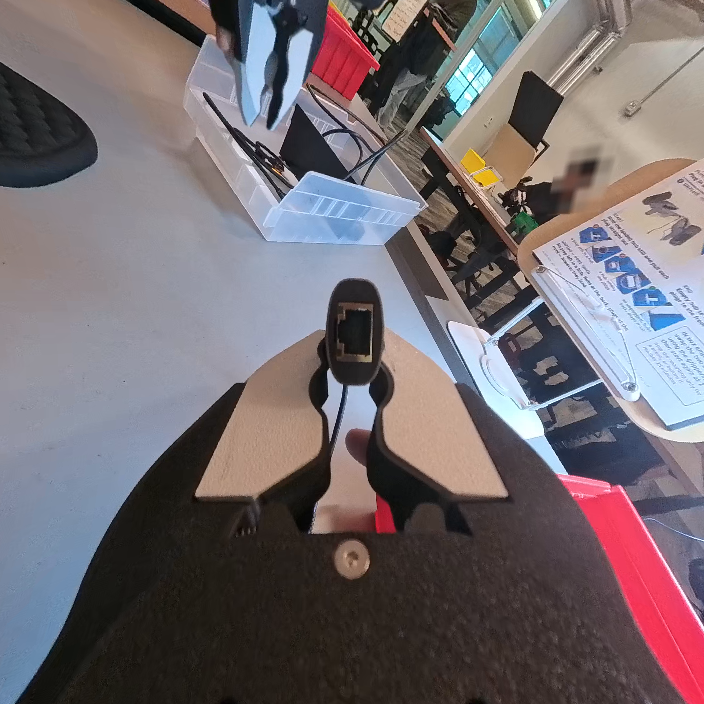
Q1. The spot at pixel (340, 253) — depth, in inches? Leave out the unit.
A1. 17.6

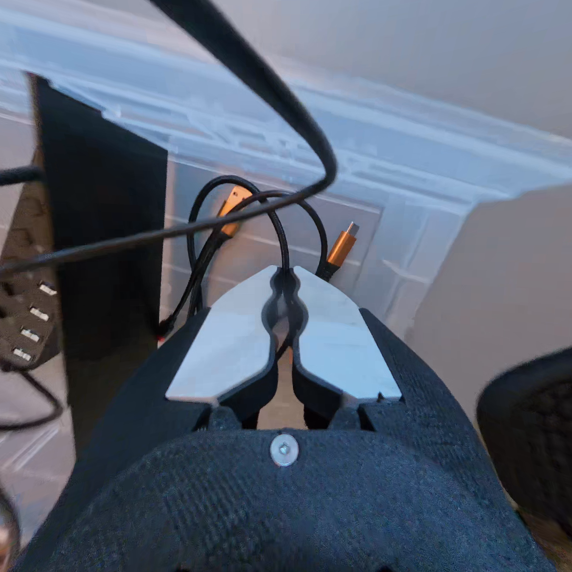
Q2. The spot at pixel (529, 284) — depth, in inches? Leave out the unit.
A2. 6.3

